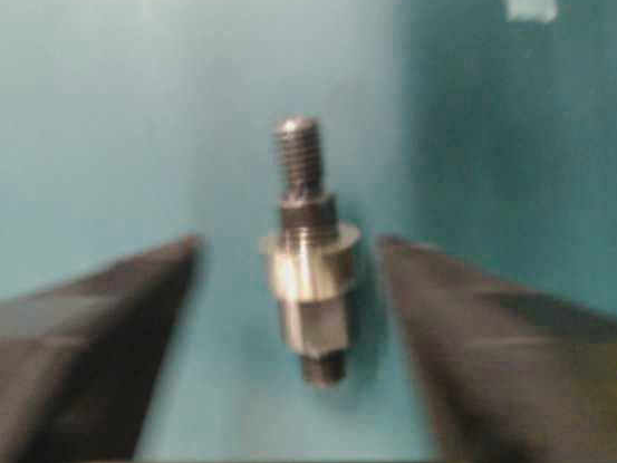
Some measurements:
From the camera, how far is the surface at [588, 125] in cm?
18.2 cm
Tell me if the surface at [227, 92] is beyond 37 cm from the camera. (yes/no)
no
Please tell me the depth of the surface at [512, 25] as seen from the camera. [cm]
18.6 cm
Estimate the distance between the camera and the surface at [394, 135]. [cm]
18.7 cm
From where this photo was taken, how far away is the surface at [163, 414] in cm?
18.9 cm
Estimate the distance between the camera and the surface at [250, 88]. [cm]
19.2 cm
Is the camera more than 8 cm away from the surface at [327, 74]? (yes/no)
yes
